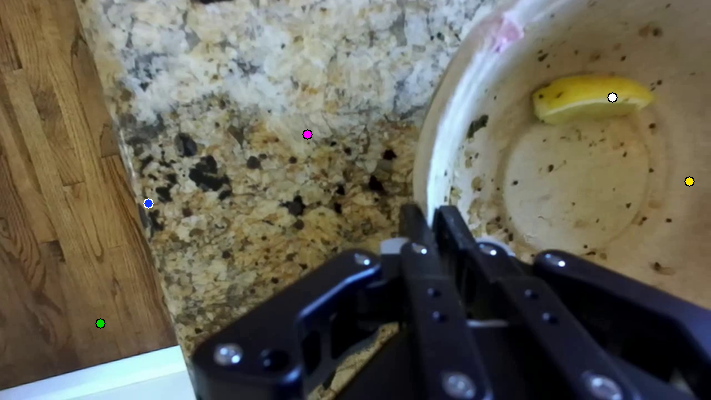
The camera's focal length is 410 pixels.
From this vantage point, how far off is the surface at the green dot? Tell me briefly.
Approximately 1191 millimetres.
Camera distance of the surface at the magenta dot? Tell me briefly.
Around 222 millimetres.
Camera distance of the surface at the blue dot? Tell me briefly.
Its depth is about 223 millimetres.
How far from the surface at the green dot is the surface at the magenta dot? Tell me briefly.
~1273 millimetres
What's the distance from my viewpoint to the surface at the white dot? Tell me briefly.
It's roughly 195 millimetres from the lens.
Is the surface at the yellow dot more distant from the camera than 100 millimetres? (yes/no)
Yes.
